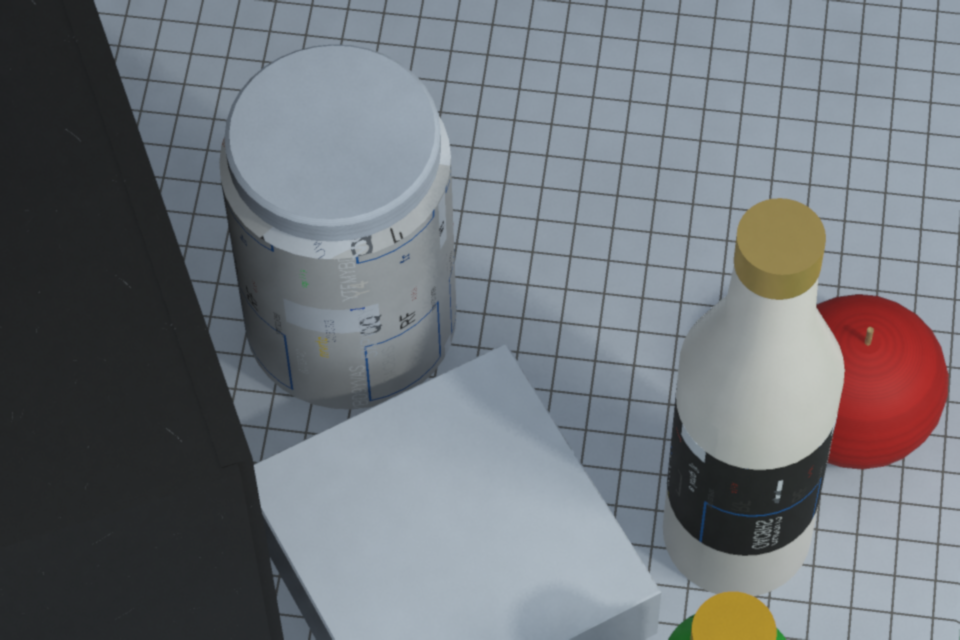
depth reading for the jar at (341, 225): 1104 mm.
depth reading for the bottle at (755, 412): 1059 mm.
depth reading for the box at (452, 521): 1161 mm.
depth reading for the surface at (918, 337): 1177 mm.
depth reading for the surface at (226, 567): 953 mm.
